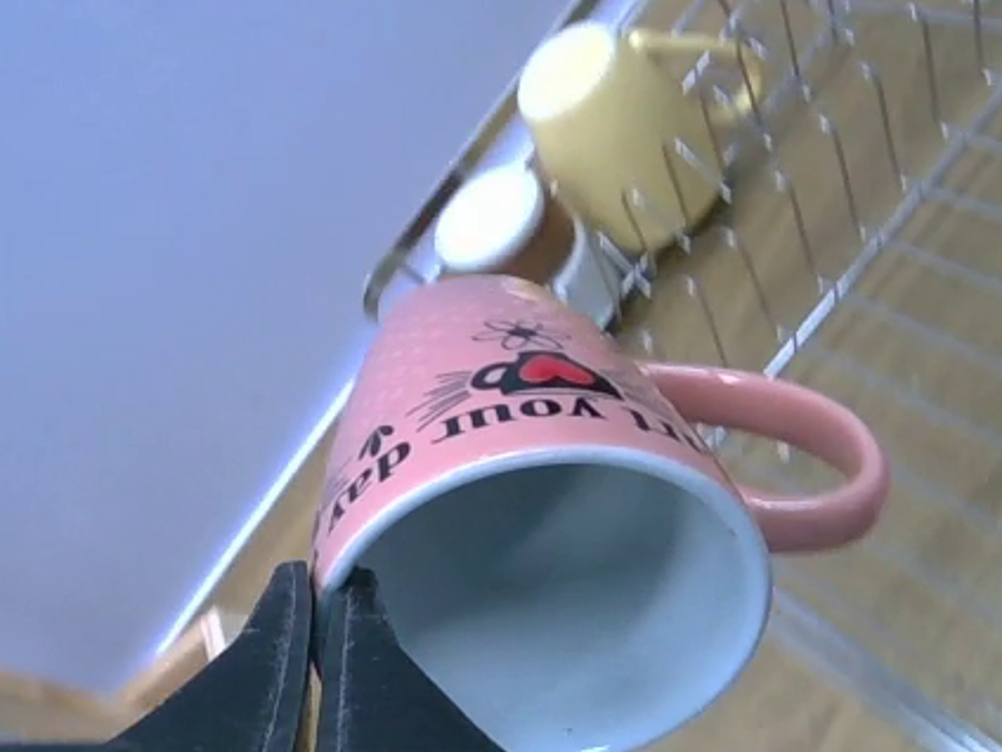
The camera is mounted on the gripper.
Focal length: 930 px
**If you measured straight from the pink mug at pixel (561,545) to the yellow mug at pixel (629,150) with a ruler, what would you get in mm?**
About 355 millimetres, straight-line.

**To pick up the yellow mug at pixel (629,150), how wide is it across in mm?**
Just about 117 millimetres.

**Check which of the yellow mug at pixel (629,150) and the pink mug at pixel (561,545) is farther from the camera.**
That would be the yellow mug.

